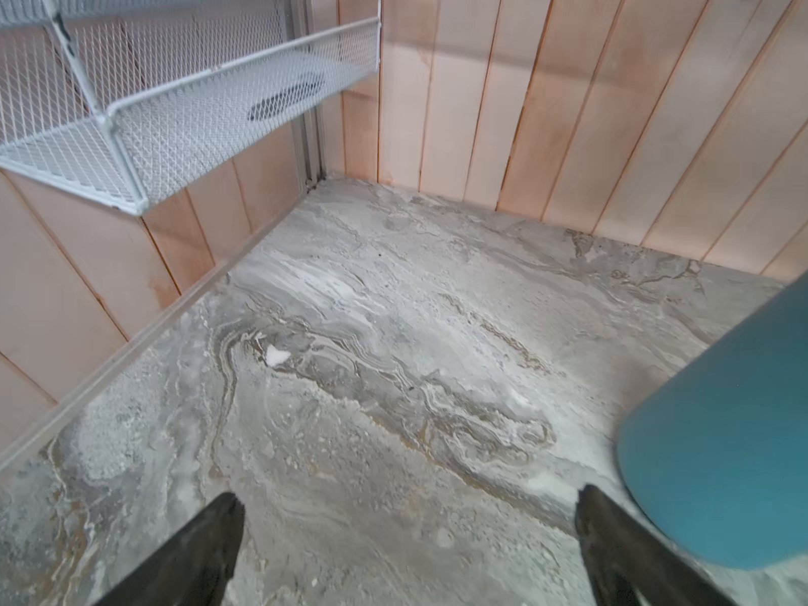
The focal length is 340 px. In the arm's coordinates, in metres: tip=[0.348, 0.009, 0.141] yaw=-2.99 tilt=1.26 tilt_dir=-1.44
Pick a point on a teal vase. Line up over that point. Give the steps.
Teal vase: at (781, 420)
Spot straight below the gripper: (388, 594)
Offset right in the image ≈ 0.173 m
Offset up in the image ≈ 0.043 m
Image right, in the arm's axes = (cos(yaw), sin(yaw)) = (cos(-2.99), sin(-2.99)) = (-0.989, -0.151)
Image up, in the arm's axes = (-sin(yaw), cos(yaw)) = (0.151, -0.989)
Move = offset right × image right + offset up × image up = 0.173 × (-0.989, -0.151) + 0.043 × (0.151, -0.989) = (-0.165, -0.069) m
New position = tip + move = (0.348, 0.009) + (-0.165, -0.069) = (0.183, -0.060) m
Length of the move = √((-0.165)² + (-0.069)²) = 0.179 m
Lined up before moving (within 0.02 m)? 0.179 ≥ 0.02, so no
